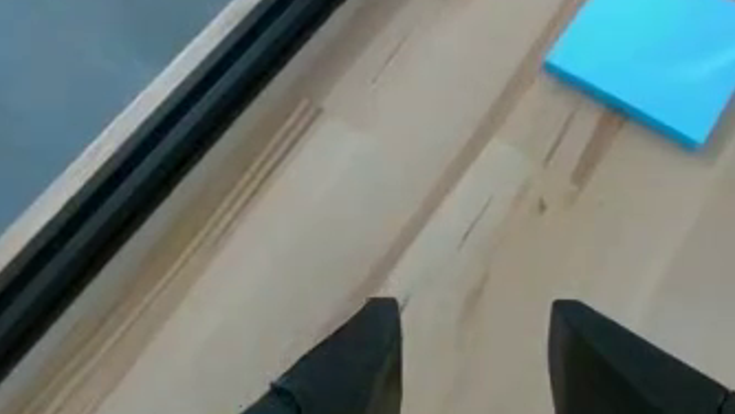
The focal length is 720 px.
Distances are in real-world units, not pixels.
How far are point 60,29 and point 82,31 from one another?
0.05m

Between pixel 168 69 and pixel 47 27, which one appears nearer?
pixel 168 69

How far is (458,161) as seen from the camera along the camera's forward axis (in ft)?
1.00

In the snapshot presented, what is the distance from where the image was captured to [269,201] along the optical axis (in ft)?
1.00

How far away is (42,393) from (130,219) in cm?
7.4

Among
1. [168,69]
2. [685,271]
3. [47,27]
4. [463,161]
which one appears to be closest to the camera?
[685,271]

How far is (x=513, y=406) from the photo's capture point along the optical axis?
0.26 metres

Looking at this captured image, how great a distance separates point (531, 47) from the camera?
1.068 feet

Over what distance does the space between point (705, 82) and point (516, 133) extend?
87mm

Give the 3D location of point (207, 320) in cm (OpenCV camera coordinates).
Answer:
(-6.2, 4.4, 28.4)

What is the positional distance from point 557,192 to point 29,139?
139.4 centimetres

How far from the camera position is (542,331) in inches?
10.63

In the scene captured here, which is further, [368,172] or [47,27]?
[47,27]

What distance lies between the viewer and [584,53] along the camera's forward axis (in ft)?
1.03

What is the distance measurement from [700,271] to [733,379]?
43mm

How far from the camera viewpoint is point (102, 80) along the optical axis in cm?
151.3

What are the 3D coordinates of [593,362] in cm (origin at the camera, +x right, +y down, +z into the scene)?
(2.7, 1.9, 8.3)

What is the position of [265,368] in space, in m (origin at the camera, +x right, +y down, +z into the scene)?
(-0.038, 0.061, 0.274)

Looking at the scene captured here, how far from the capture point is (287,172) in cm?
30.9

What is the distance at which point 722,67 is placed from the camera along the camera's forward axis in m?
0.31

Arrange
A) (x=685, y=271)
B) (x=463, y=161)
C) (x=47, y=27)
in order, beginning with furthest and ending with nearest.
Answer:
(x=47, y=27)
(x=463, y=161)
(x=685, y=271)

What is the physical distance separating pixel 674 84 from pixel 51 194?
0.891 feet

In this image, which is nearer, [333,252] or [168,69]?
[333,252]
